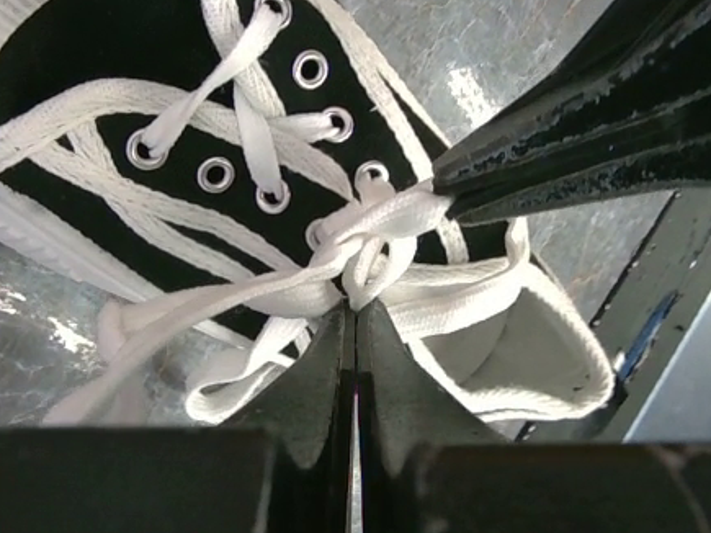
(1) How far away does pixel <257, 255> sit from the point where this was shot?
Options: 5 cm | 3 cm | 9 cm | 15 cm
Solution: 15 cm
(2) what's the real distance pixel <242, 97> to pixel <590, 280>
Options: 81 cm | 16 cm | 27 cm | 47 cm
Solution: 27 cm
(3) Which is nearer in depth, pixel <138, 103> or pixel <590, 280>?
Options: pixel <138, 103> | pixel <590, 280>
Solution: pixel <138, 103>
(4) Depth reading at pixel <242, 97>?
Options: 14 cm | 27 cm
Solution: 14 cm
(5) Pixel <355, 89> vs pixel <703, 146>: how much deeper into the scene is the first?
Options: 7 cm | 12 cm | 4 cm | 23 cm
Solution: 7 cm
